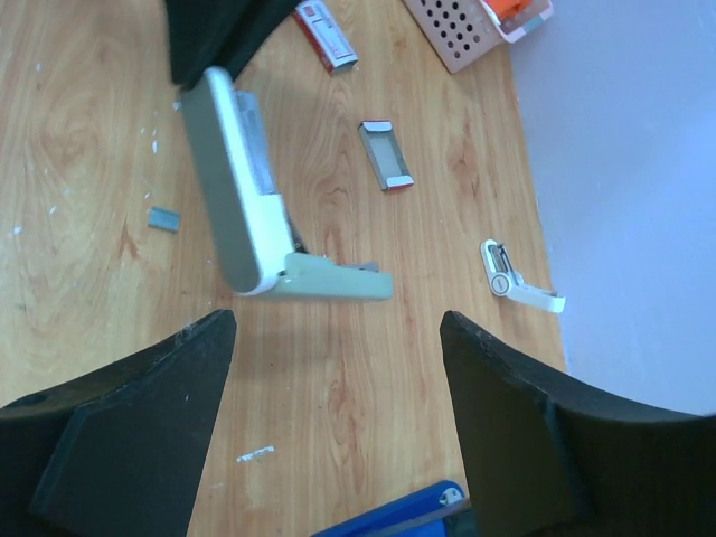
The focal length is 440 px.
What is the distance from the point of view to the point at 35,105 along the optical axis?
0.867 ft

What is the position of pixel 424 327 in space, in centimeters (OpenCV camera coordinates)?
(6.6, 5.8, 41.1)

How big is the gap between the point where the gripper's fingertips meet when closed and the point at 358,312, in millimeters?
221

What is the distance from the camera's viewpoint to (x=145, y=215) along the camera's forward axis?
0.939 ft

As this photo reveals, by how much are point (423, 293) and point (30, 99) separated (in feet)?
1.10

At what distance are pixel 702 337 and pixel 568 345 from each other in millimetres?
137

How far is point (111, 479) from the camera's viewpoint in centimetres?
7.6

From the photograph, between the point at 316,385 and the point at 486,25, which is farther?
the point at 486,25

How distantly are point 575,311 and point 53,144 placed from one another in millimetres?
557

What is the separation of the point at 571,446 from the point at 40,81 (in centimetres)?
33.9

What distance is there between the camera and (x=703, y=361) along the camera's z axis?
436mm

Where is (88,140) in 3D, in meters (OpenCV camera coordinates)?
(-0.171, -0.081, 0.278)

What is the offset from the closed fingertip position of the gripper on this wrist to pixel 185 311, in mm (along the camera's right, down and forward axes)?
(-105, 10, 135)

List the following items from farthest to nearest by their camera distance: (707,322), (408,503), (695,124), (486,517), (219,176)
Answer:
(695,124), (707,322), (408,503), (219,176), (486,517)

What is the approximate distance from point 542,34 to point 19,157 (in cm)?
68.5

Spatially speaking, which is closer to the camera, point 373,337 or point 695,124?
point 373,337

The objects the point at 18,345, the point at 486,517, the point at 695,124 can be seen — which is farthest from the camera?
the point at 695,124

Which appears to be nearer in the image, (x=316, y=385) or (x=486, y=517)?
(x=486, y=517)

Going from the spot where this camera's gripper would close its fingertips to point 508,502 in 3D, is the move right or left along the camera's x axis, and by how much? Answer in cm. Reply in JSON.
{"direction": "right", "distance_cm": 3.7}

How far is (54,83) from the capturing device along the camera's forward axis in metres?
0.27

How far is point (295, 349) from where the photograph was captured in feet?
1.06

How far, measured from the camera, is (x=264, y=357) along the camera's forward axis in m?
0.31

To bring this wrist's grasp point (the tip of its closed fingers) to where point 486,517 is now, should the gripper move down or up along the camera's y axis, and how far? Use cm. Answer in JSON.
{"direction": "down", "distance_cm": 4.0}

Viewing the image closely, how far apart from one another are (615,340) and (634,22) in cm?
39.8

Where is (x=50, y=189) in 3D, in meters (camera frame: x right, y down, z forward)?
(-0.181, -0.045, 0.257)

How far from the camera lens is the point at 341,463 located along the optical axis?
0.32 metres

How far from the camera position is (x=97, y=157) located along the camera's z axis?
278mm
